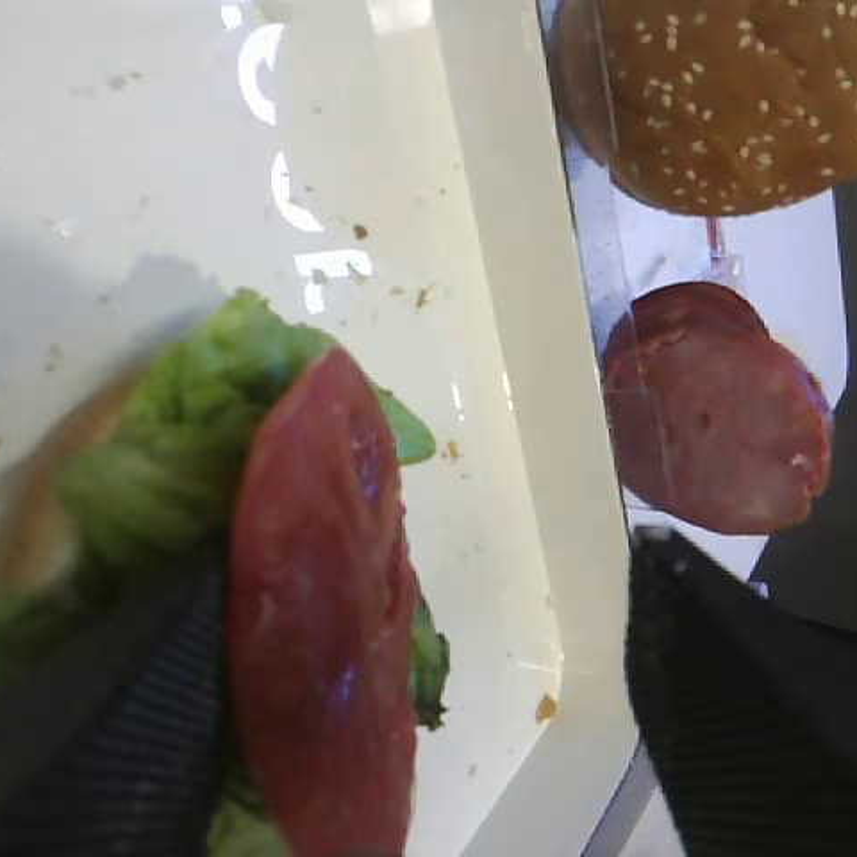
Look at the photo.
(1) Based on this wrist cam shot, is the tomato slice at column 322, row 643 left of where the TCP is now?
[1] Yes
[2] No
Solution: 1
